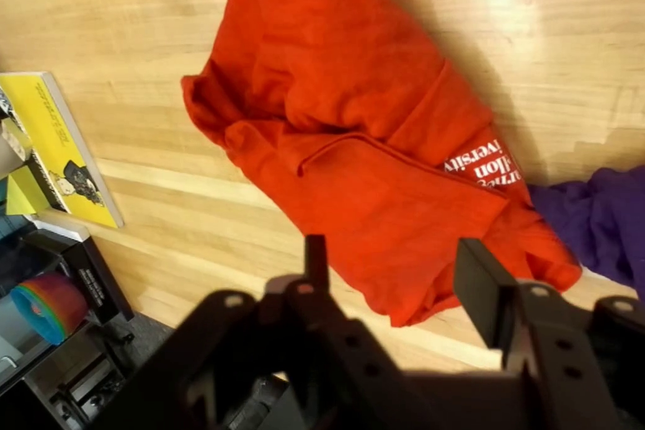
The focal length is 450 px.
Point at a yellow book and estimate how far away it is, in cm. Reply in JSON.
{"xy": [24, 94], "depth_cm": 59.6}
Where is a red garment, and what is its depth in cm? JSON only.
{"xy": [338, 110], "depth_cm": 28.0}
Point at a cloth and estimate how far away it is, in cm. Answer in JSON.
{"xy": [627, 218], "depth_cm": 23.5}
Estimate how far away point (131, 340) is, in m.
4.201
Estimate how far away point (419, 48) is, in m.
0.254
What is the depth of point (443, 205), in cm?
27.7
